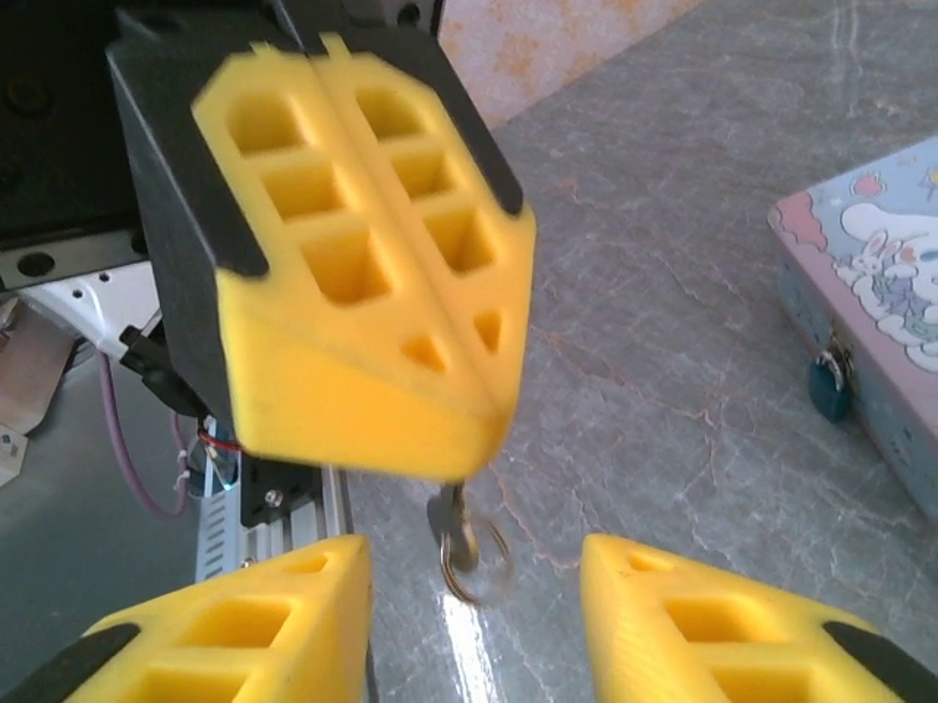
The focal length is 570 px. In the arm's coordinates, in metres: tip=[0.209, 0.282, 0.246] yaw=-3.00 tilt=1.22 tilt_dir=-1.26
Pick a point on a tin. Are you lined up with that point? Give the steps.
Tin: pixel (893, 249)
Going straight down, the gripper lands: below the picture
Error right in the picture ≈ 0.148 m
Error up in the picture ≈ 0.177 m
Picture right, in the arm's axes = (cos(yaw), sin(yaw)) = (cos(-3.00), sin(-3.00)) = (-0.990, -0.141)
Picture up, in the arm's axes = (-sin(yaw), cos(yaw)) = (0.141, -0.990)
Move = error right * picture right + error up * picture up = 0.148 * (-0.990, -0.141) + 0.177 * (0.141, -0.990) = (-0.122, -0.196) m
Target = tip + move = (0.209, 0.282) + (-0.122, -0.196) = (0.087, 0.086) m
Distance to move = sqrt((-0.122)^2 + (-0.196)^2) = 0.231 m
Lined up (within 0.02 m)? 0.231 >= 0.02, so no
